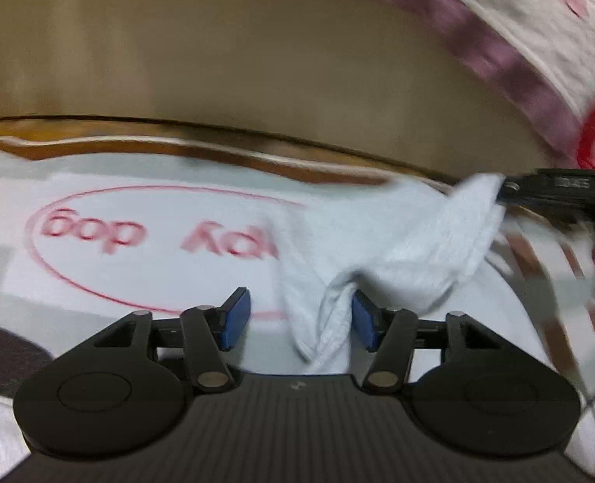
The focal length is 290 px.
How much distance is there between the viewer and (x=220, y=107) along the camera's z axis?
0.713 ft

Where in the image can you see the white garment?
[389, 251]

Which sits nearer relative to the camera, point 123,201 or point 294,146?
point 123,201

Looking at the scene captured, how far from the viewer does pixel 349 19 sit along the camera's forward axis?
160 mm

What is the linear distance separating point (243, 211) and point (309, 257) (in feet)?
0.23

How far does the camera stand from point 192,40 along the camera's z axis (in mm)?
167

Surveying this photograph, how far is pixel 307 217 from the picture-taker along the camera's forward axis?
0.24 meters

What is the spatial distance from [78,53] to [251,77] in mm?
155

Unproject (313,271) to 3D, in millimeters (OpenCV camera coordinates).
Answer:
(11, 21, 199)

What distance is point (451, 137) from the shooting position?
255 mm

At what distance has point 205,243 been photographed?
20.9cm

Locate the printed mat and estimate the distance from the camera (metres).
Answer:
(98, 189), 0.204 metres

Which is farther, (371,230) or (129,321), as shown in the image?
(371,230)

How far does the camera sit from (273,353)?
6.41 inches

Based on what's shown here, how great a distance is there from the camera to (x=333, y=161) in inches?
10.69

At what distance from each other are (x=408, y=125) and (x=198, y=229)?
0.21m

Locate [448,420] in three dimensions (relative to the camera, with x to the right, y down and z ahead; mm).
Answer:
(31, 37, 45)

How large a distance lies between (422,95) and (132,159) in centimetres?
26.9

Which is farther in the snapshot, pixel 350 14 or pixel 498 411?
pixel 350 14
